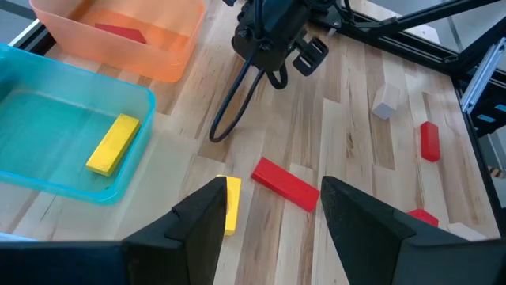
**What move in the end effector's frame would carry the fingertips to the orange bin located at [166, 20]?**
Move 6.2 inches left, 4.2 inches up and 14.5 inches forward.

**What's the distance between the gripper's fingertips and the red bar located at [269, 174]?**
It measures 8.7 inches.

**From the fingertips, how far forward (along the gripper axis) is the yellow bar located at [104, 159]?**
6.3 inches along the approach axis.

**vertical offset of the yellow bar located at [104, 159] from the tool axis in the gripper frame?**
The gripper's vertical error to the yellow bar located at [104, 159], expressed in its own frame, is 2.2 inches down.

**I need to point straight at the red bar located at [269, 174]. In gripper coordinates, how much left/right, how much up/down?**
The in-plane displacement from the gripper axis to the red bar located at [269, 174] amounts to 0.3 inches right and 3.7 inches down.

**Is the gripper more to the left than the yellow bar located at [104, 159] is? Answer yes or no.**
no

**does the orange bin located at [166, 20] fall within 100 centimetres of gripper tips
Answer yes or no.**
yes

